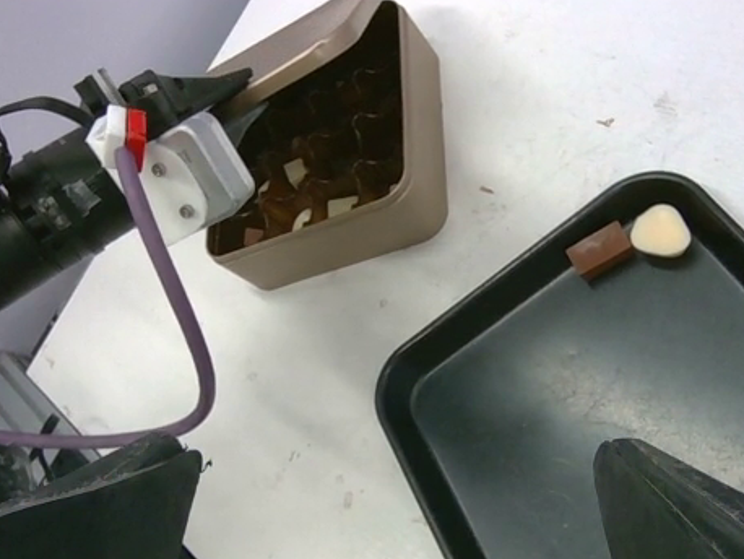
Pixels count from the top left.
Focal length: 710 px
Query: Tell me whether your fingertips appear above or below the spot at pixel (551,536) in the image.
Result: above
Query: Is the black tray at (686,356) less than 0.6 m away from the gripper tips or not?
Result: yes
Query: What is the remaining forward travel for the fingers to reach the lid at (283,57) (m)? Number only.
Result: 0.334
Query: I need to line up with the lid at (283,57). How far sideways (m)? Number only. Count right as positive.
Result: -0.070
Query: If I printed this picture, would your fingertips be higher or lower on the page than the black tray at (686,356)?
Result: lower
